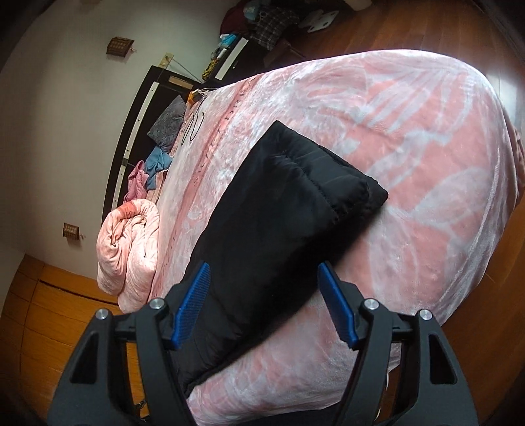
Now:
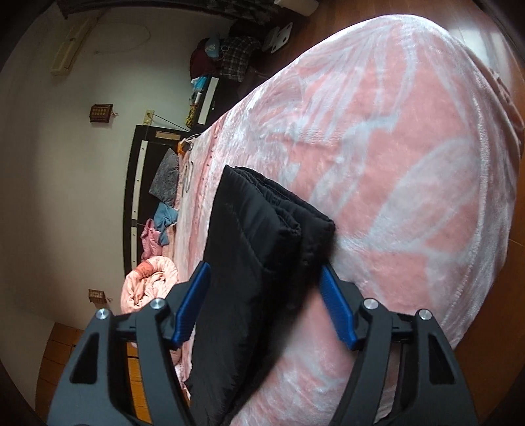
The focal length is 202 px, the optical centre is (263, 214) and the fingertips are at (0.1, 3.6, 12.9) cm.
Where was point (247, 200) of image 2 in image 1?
[310, 155]
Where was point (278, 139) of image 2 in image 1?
[334, 115]
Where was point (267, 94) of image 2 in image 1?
[323, 72]
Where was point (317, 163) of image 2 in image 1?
[378, 146]
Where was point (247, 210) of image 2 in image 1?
[313, 164]
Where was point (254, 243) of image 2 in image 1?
[324, 189]
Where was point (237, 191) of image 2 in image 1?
[296, 146]
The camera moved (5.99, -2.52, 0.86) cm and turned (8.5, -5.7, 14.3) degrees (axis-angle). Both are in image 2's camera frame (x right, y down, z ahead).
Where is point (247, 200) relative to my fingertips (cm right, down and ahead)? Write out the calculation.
Match in image 1: (310, 155)
Lens distortion: small
Without the rotation = (310, 155) rotated by (-8.5, 5.7, -14.3) degrees = (317, 173)
Parallax in x = 317 - 247 = 70 px
Pixels from centre = 317 - 263 = 54 px
Depth = (focal length × move right - pixels from centre × move ahead) / parallax = (202 × 5.99 - 54 × 0.86) / 70 = (1209.98 - 46.44) / 70 = 1163.54 / 70 = 16.6 cm
Right of the camera = (x - centre x) × depth / focal length = (247 - 263) × 16.6 / 202 = -1.3 cm
Down from the camera = (y - centre y) × depth / focal length = (200 - 214) × 16.6 / 202 = -1.2 cm
Offset = (right, down, depth) - fingertips = (-1.3, -1.2, 16.6) - (0.1, 3.6, 12.9) = (-1.4, -4.8, 3.7) cm
Is that point where the fingertips would close? no
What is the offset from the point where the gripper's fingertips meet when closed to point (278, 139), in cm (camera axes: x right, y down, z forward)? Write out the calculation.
Match in image 1: (334, 115)
Lens distortion: too large to triangulate
Estimated depth ≈ 20.3 cm
Right of the camera ≈ 1.5 cm
Down from the camera ≈ -7.9 cm
Offset = (right, down, depth) - fingertips = (1.5, -7.9, 20.3) - (0.1, 3.6, 12.9) = (1.4, -11.5, 7.4) cm
Is that point where the fingertips would close? no
